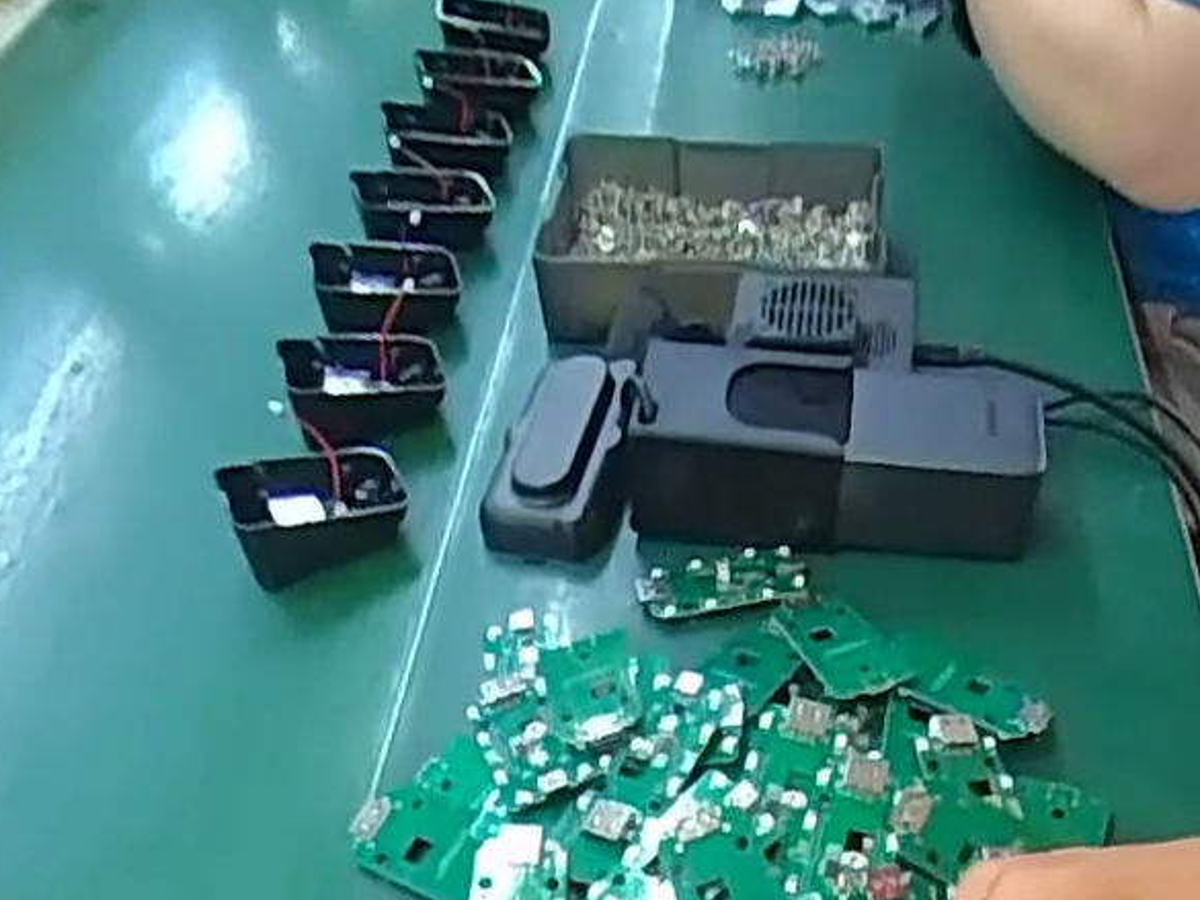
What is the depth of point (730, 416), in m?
0.498
